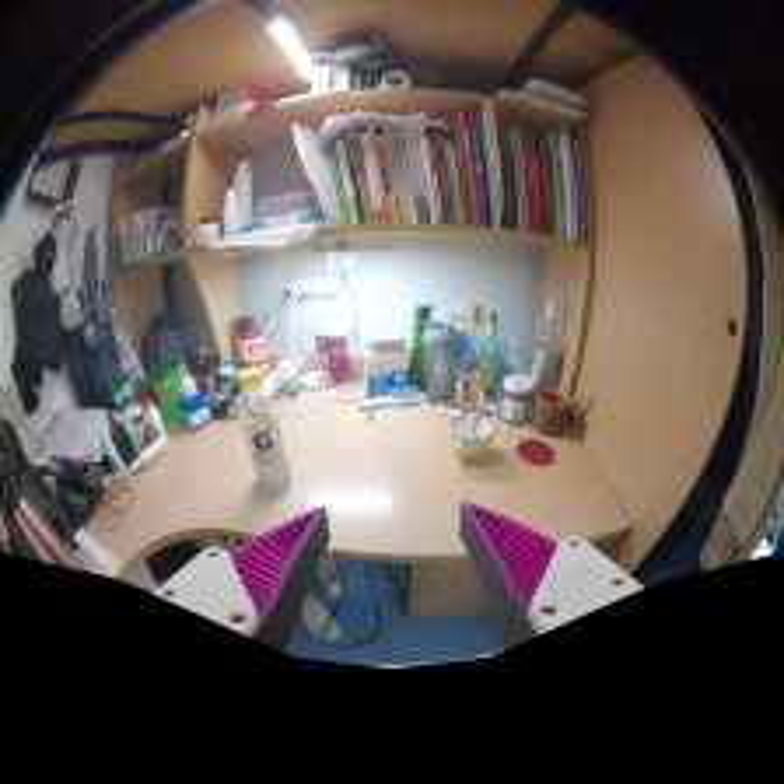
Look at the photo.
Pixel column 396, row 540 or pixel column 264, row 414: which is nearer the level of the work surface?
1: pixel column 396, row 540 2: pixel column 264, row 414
1
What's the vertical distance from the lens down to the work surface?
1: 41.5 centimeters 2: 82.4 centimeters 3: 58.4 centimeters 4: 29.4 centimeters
1
